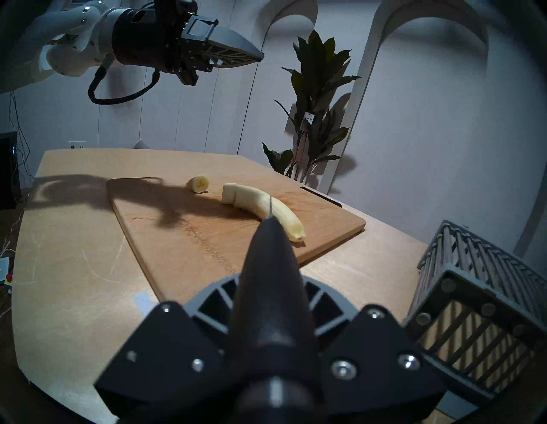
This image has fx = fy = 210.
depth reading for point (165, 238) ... 19.6cm.
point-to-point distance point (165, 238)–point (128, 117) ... 233.8cm.
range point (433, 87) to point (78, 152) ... 182.3cm.
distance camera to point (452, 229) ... 25.9cm.
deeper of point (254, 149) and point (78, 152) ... Point (254, 149).
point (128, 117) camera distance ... 187.4cm.
